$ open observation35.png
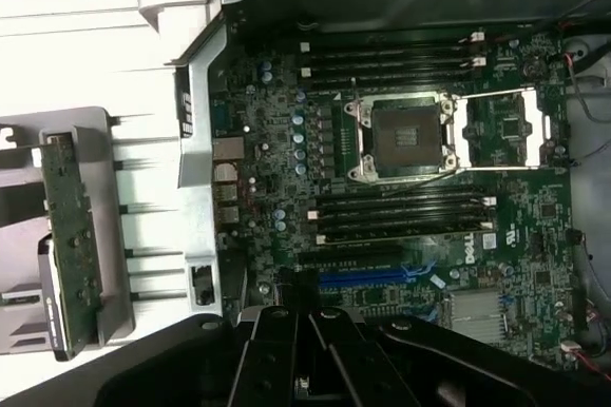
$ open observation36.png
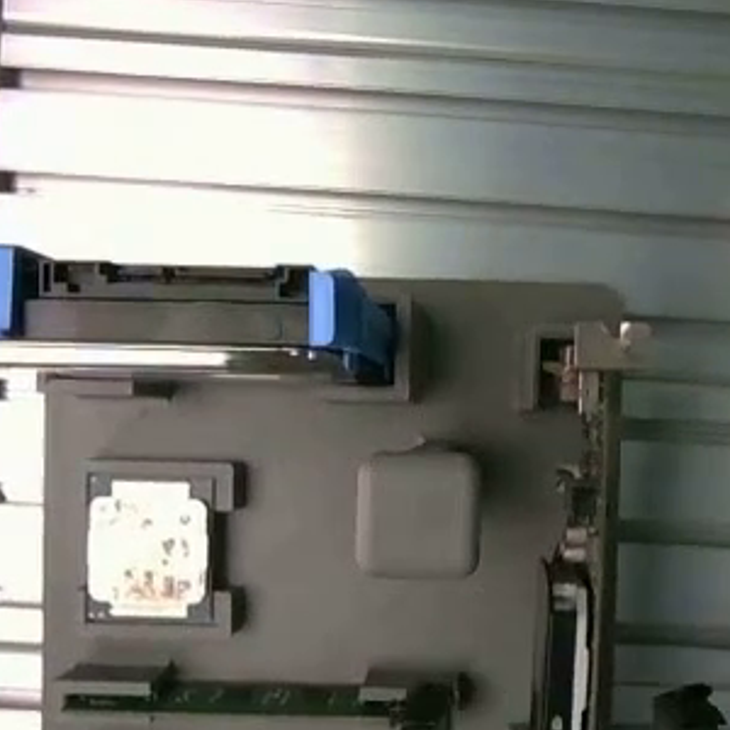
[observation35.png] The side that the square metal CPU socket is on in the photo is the right.
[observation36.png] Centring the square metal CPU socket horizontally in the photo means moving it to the right.
